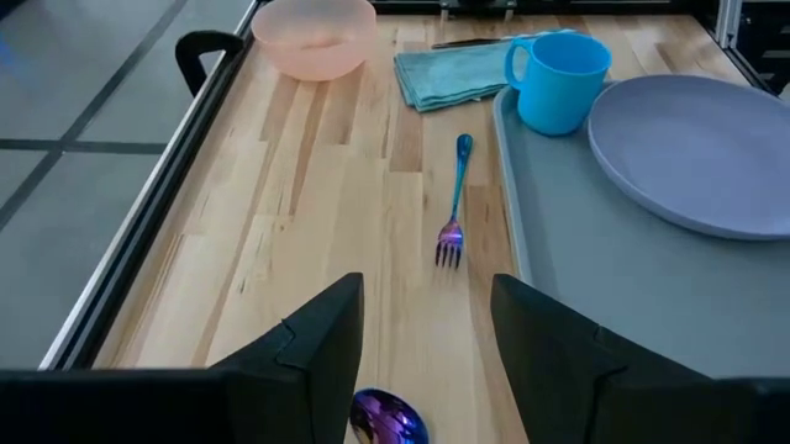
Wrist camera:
approach-axis distance from the gripper tips to the spoon seen at x=389, y=421 - 12cm
alignment offset from the tool axis to the spoon seen at x=389, y=421 - left by 2cm; down by 17cm
